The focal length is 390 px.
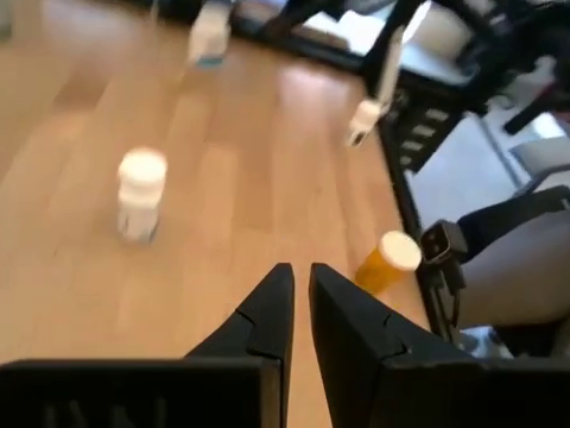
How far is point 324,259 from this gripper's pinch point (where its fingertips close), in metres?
0.35

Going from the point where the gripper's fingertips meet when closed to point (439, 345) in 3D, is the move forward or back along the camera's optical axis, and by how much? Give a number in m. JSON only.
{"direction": "back", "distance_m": 0.045}

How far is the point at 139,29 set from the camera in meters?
0.62

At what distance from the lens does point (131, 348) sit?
1.028ft

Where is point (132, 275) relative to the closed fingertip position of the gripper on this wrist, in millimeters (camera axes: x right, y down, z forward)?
(-148, 38, 244)

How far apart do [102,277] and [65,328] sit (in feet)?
0.18

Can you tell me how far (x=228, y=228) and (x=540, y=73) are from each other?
708mm

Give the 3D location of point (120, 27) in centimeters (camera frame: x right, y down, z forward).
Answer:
(-26.6, -30.0, 60.4)

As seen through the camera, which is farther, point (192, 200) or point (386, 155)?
point (386, 155)

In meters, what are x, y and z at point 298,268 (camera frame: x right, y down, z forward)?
(0.014, 0.061, 0.434)

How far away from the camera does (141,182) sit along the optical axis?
1.066 feet

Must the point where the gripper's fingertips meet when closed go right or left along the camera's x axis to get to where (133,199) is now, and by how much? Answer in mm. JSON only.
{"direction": "left", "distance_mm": 138}

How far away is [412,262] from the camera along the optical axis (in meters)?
0.41

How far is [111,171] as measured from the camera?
42.0cm

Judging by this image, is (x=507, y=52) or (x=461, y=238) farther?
(x=507, y=52)

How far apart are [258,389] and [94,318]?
333 millimetres

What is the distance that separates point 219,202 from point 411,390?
1.362 ft

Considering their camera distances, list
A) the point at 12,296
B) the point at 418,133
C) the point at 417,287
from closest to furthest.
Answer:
1. the point at 12,296
2. the point at 417,287
3. the point at 418,133

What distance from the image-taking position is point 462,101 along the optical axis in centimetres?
86.0

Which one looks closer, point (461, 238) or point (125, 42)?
point (461, 238)

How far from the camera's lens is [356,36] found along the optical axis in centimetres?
85.6

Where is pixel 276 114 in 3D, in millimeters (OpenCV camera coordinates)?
(-15, -157, 610)

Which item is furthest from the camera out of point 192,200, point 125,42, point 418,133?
point 418,133

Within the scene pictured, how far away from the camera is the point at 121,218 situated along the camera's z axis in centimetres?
35.5

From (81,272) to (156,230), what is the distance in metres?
0.08

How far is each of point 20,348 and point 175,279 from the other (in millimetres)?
136

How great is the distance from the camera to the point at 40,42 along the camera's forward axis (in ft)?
1.67
